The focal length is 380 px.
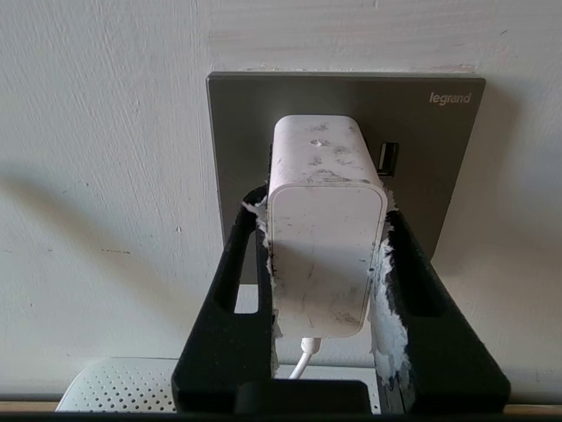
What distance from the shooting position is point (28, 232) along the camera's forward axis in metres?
0.170

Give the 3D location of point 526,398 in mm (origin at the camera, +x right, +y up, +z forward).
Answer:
(149, -114, 225)

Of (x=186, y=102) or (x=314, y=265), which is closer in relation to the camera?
(x=314, y=265)

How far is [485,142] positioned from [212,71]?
0.346 feet

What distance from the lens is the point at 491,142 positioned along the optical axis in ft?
0.475

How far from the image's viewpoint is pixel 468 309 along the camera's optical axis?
0.634 feet

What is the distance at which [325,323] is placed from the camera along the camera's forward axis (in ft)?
0.380

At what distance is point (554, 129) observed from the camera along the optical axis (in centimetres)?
14.2

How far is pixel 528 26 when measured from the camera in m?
0.123

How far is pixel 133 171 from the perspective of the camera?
15.4cm

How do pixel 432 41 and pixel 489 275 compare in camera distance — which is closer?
pixel 432 41

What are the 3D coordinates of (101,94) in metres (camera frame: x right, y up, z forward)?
(-0.065, 0.042, 0.138)

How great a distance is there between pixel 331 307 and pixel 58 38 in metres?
0.126

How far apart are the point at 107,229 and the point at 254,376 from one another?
126mm

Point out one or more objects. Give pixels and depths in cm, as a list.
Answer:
- adapter [325, 235]: 10.1 cm
- wall socket [435, 169]: 14.0 cm

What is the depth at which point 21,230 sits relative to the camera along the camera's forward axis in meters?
0.170

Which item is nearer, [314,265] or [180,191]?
[314,265]

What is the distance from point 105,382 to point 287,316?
0.148 metres
